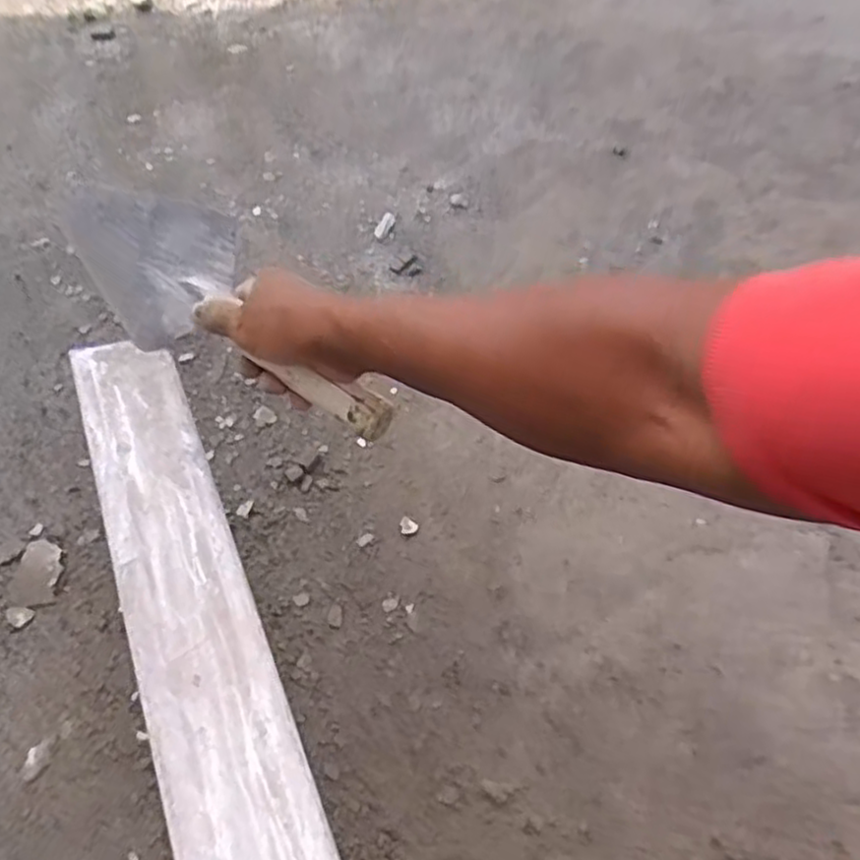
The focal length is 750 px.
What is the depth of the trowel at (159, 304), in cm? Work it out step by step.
Opposite edges: (72, 195), (384, 432)
Physical span ≈ 30.8 cm
Span in pixels = √((384 - 72)² + (432 - 195)²) = 392 px
Depth = focal length · physical span / span in pixels = 750 · 30.8 / 392 = 58.9 cm
